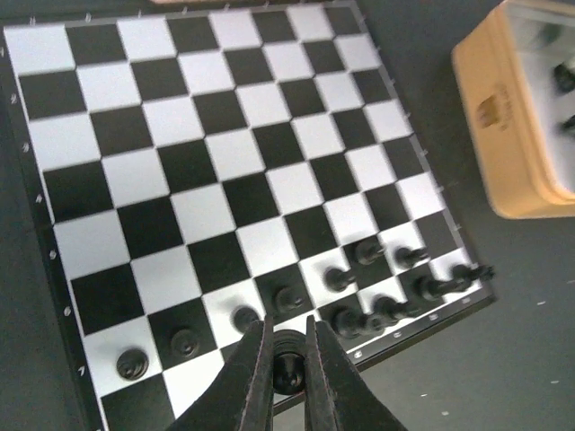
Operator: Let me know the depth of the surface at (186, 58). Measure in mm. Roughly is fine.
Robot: 240
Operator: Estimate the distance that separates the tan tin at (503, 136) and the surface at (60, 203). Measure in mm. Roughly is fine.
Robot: 325
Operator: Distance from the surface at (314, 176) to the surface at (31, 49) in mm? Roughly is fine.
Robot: 192
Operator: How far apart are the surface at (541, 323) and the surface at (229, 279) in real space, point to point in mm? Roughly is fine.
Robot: 261
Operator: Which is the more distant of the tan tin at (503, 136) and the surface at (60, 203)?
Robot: tan tin at (503, 136)
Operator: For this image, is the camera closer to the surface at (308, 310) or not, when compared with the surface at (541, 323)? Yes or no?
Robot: Yes.
